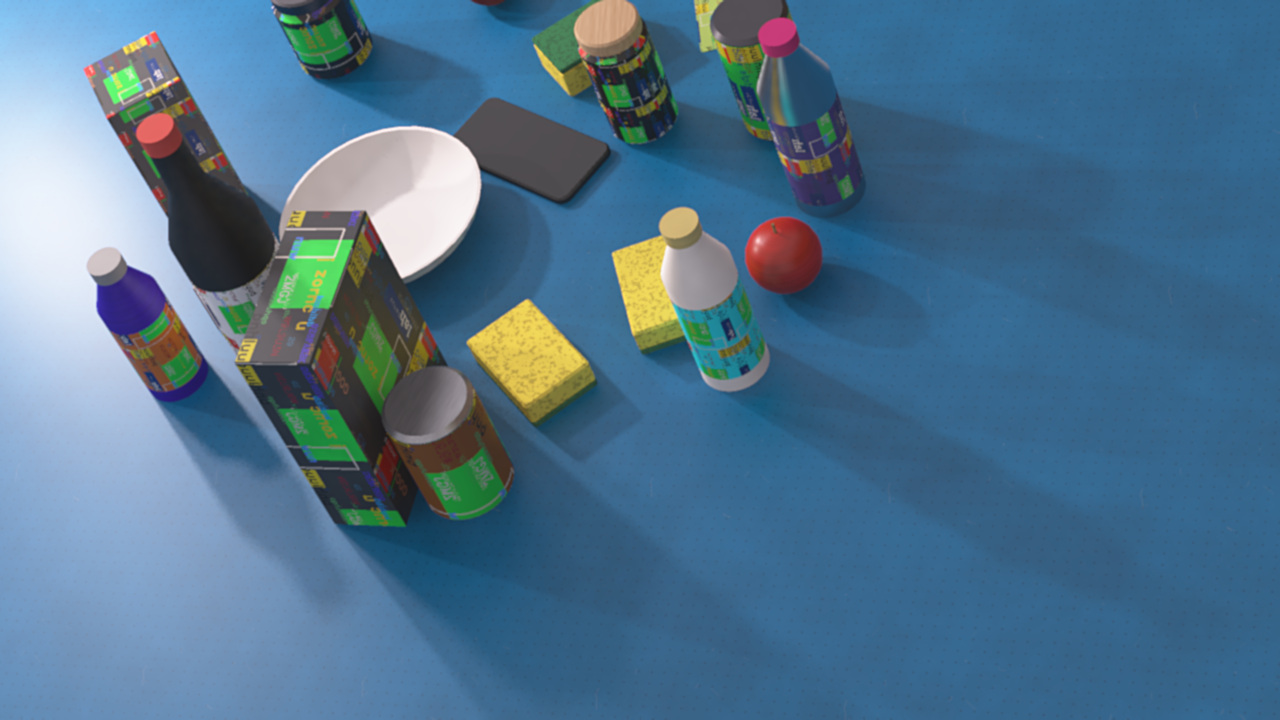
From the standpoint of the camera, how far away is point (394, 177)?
8.033ft

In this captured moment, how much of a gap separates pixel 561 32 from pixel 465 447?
0.485m

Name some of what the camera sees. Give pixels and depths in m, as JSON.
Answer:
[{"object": "box", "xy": [337, 362], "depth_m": 2.098}, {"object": "phone", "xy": [531, 150], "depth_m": 2.425}]

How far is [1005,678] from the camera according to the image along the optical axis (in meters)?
1.980

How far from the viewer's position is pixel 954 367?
2163 mm

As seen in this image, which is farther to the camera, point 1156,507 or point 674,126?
point 674,126

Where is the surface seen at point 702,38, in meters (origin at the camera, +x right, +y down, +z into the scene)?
(0.055, -0.281, 2.464)

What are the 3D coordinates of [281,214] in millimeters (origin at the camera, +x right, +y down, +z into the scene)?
(-315, -128, 2474)

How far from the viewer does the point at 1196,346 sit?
83.17 inches

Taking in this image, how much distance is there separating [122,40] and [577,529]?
0.807 metres

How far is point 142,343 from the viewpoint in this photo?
7.576 feet

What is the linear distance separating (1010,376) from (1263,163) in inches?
10.69

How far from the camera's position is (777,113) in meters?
2.206

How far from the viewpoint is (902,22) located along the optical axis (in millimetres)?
2409

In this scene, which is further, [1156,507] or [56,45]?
[56,45]

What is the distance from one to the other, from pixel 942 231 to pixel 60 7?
0.971 meters

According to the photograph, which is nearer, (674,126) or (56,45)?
(674,126)

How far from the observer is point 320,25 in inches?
98.73
